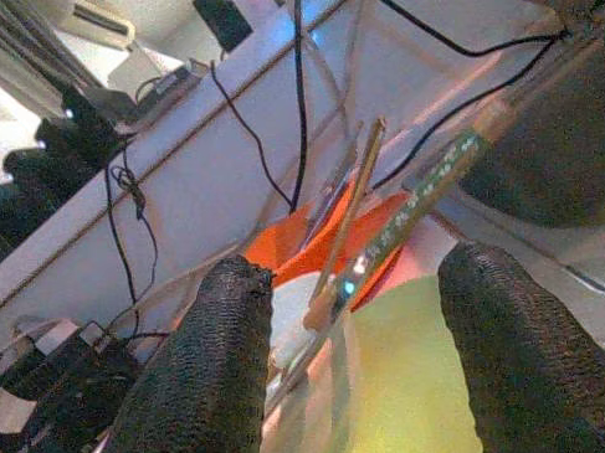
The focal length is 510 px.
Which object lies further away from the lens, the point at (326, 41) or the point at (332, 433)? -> point at (326, 41)
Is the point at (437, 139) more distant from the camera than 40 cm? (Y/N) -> Y
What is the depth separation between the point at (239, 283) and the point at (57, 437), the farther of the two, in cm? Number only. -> 32.3
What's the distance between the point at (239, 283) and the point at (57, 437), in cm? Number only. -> 40.9
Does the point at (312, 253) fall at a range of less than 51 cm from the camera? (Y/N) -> Y
